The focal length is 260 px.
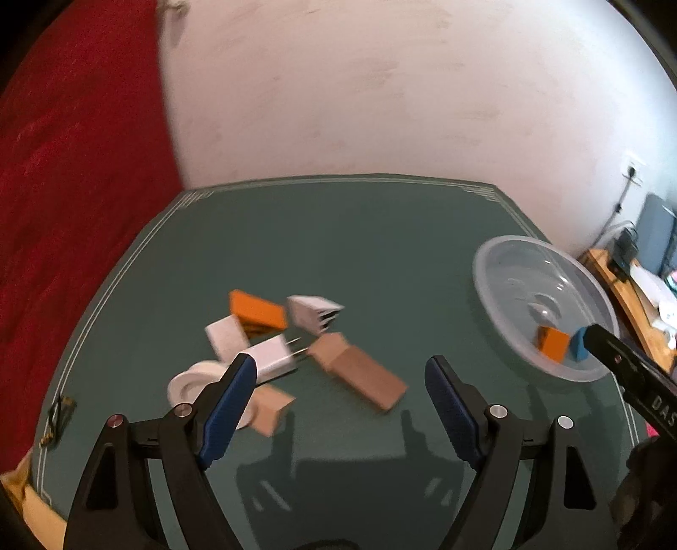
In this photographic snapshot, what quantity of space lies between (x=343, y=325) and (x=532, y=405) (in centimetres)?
20.1

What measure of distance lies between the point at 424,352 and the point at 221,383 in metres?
0.185

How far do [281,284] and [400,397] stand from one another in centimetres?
17.7

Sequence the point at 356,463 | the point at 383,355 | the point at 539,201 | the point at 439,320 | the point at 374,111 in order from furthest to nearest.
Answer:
the point at 539,201
the point at 374,111
the point at 439,320
the point at 383,355
the point at 356,463

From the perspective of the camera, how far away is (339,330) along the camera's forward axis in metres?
0.244

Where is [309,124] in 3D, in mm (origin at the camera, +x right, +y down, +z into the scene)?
(-63, -347, 477)

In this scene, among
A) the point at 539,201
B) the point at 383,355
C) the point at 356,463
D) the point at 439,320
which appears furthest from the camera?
the point at 539,201

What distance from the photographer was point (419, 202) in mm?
424

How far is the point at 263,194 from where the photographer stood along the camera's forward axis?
0.466m

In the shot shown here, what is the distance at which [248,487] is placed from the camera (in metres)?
0.139

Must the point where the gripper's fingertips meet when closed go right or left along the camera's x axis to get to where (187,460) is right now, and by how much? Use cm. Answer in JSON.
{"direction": "left", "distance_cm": 3.9}

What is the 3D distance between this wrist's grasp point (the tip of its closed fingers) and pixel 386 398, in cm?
7.8

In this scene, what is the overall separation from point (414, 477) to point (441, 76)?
2.071ft

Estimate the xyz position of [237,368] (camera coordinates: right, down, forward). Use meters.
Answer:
(-0.040, 0.032, 0.093)

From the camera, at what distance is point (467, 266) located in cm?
30.5

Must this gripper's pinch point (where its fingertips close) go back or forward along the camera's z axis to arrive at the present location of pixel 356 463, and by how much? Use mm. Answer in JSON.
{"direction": "forward", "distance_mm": 25}

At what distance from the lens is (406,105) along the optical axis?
1.414 ft

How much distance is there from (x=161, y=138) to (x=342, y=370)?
61.1 cm

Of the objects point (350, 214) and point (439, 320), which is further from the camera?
point (350, 214)

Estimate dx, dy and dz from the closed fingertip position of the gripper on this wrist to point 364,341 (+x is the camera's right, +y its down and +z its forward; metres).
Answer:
(0.024, 0.016, 0.104)

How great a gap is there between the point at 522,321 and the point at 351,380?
0.203 meters

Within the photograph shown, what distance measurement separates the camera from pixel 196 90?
40.8 centimetres

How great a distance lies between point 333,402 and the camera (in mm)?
193

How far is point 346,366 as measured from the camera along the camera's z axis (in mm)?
198

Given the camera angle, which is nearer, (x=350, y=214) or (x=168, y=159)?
(x=350, y=214)

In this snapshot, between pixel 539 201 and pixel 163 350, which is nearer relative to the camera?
pixel 163 350

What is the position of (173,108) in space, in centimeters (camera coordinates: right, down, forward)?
(-40.9, -44.0, 43.2)
